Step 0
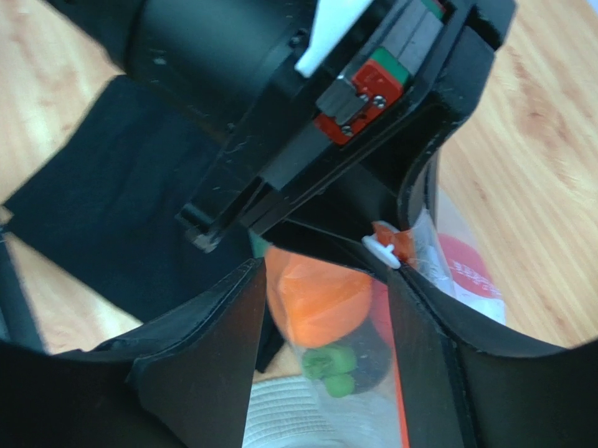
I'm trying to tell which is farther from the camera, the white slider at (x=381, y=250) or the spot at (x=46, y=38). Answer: the spot at (x=46, y=38)
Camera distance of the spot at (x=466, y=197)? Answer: 40.9 cm
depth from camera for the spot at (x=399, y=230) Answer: 13.3 cm
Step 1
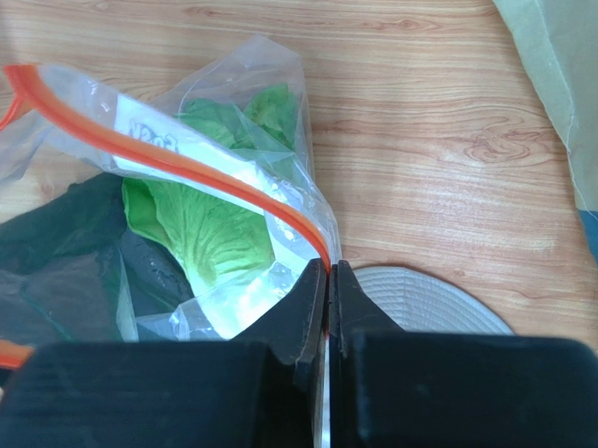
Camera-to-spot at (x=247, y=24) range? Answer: 30.0 cm
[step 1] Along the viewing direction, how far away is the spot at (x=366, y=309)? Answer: 9.6 cm
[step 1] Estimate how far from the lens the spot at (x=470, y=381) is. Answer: 3.1 cm
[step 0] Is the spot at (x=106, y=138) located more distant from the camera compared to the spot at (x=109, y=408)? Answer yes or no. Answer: yes
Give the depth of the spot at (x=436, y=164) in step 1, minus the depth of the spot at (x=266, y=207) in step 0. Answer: 16.7 cm
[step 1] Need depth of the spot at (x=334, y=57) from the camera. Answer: 29.3 cm
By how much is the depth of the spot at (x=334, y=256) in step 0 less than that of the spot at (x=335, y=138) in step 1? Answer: 14.8 cm
